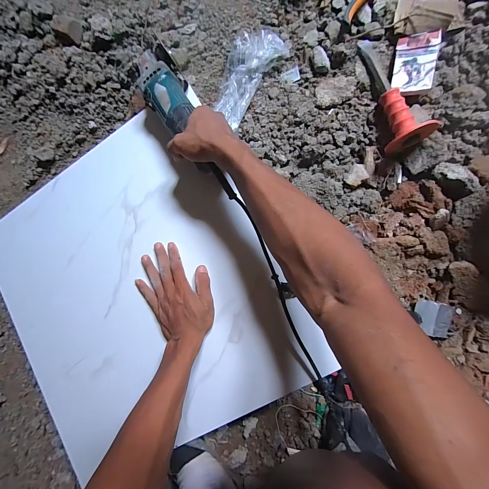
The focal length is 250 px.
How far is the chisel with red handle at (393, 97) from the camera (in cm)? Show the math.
Edges: (368, 41), (397, 154)
Physical size ≈ 19.3 cm
Size in pixels = √((397 − 368)² + (154 − 41)²) = 117 px
Distance from the camera = focal length × physical size ÷ size in pixels = 250 × 19.3 ÷ 117 = 41.2 cm
